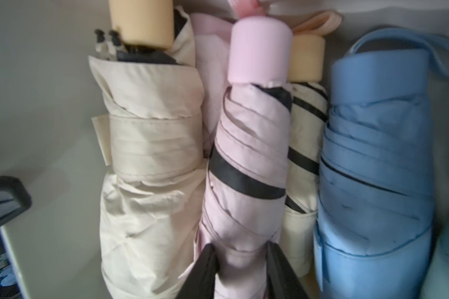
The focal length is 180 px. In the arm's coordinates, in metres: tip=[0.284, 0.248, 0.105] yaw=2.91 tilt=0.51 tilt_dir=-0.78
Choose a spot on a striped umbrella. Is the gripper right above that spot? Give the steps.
Striped umbrella: at (372, 234)
Where the gripper would land: (243, 255)
Offset right in the picture ≈ 0.060 m
Offset up in the picture ≈ 0.010 m
Picture right, in the arm's axes = (cos(yaw), sin(yaw)) = (cos(2.91), sin(2.91)) = (-0.973, 0.230)
Picture up, in the arm's axes = (-sin(yaw), cos(yaw)) = (-0.230, -0.973)
Move = offset right × picture right + offset up × picture up = 0.060 × (-0.973, 0.230) + 0.010 × (-0.230, -0.973) = (-0.061, 0.004) m
Target = tip + move = (0.284, 0.248) + (-0.061, 0.004) = (0.223, 0.252) m
Length of the move = √((-0.061)² + 0.004²) = 0.061 m
Lined up (within 0.02 m)? 0.061 ≥ 0.02, so no
